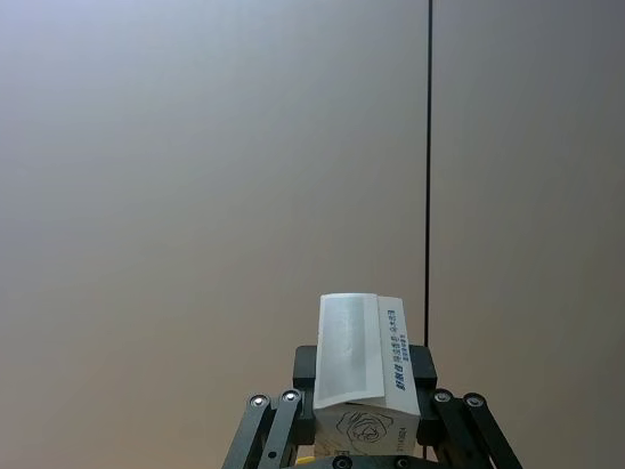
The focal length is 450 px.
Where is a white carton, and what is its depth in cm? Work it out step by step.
Pixel: (365, 398)
Opposite edges: (316, 375), (412, 373)
Span in pixels = sqrt((412 - 316)**2 + (375 - 373)**2) = 96 px
Real span ~ 3.3 cm
Distance = focal length * real span / span in pixels = 450 * 3.3 / 96 = 15.5 cm
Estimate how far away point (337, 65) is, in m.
0.461
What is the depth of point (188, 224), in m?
0.458
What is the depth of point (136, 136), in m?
0.459
